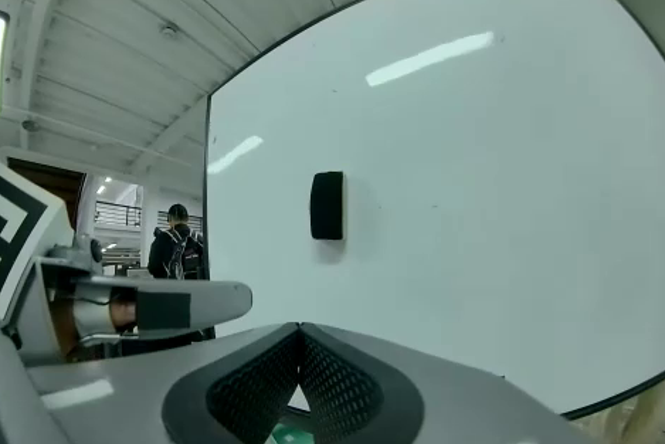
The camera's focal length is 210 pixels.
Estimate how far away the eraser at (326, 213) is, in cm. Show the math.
Actual span ~ 10.9 cm
Opposite edges: (326, 172), (326, 240)
Span in pixels = 240 - 172 = 68 px
Distance from the camera = focal length * actual span / span in pixels = 210 * 10.9 / 68 = 33.7 cm
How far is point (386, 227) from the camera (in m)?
0.30
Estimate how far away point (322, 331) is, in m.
0.10
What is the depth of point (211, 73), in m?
1.69
